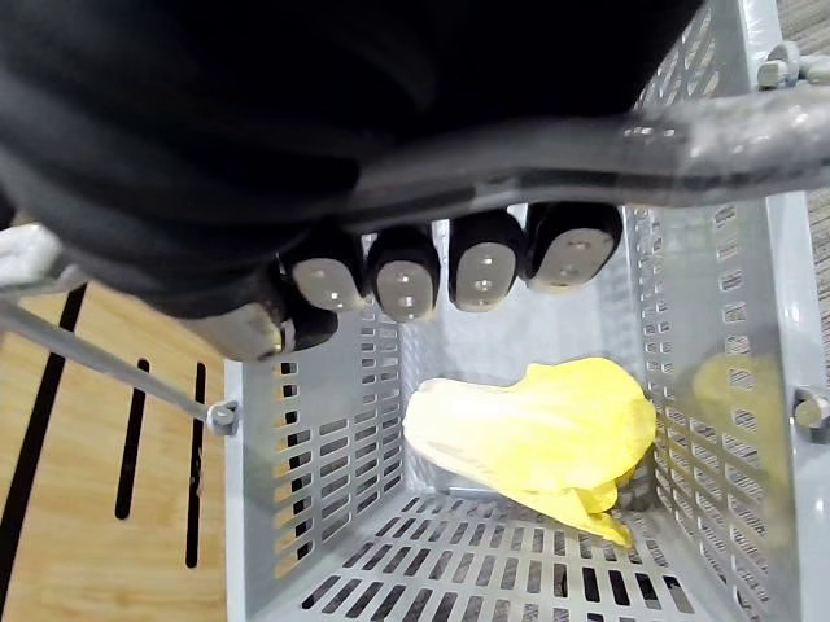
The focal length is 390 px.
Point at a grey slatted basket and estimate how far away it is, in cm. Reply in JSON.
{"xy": [350, 530], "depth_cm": 28.9}
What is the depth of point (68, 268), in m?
0.081
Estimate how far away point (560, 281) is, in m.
0.091
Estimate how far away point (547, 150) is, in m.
0.061
